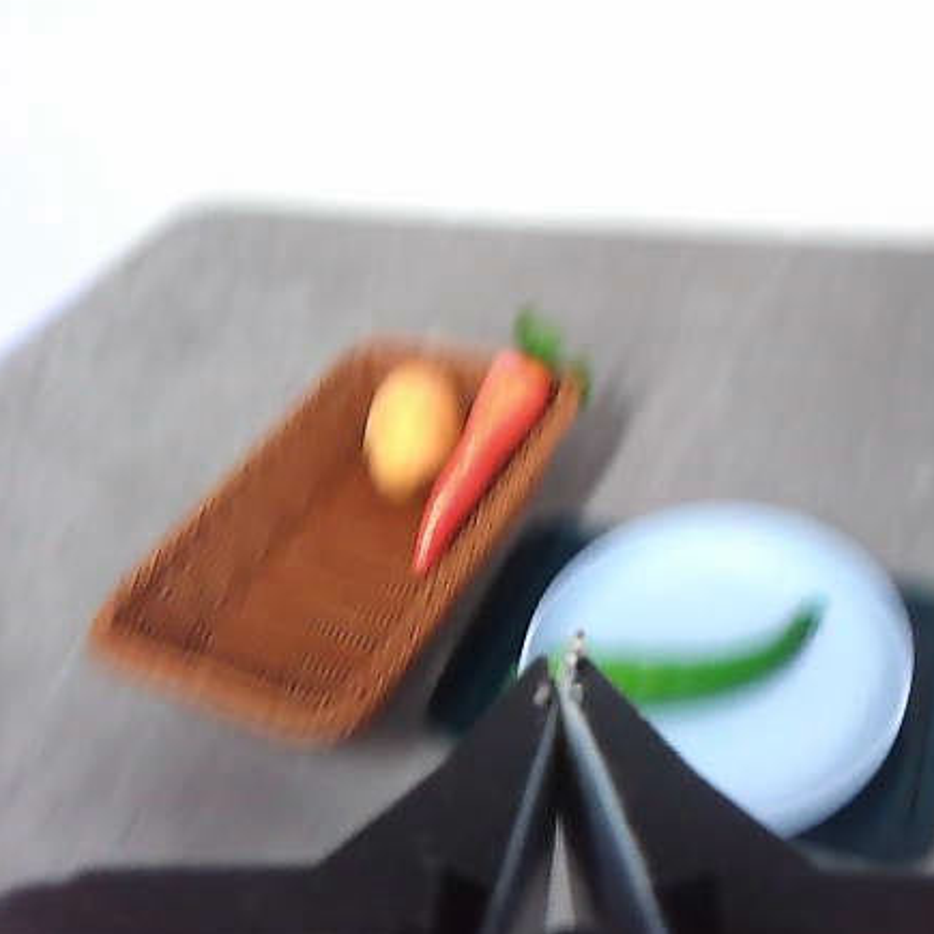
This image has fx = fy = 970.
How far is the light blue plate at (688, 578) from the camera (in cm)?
53.4
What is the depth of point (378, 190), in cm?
95.0
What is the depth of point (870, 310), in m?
0.720
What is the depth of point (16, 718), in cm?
58.9
